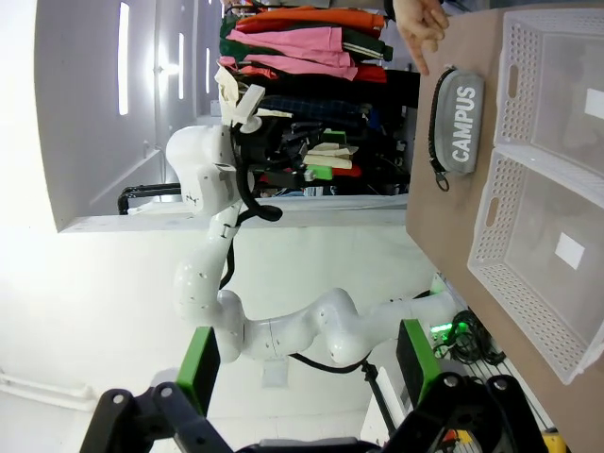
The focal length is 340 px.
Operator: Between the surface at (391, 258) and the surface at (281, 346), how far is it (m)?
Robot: 1.23
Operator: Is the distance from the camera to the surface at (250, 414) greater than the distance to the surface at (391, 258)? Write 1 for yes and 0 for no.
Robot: 1
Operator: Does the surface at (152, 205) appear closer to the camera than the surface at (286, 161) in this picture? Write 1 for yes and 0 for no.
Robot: 0
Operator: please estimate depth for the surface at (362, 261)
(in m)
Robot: 1.93
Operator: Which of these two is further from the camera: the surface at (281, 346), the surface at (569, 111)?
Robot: surface at (281, 346)
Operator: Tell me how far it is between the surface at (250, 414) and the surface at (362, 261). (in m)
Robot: 1.55
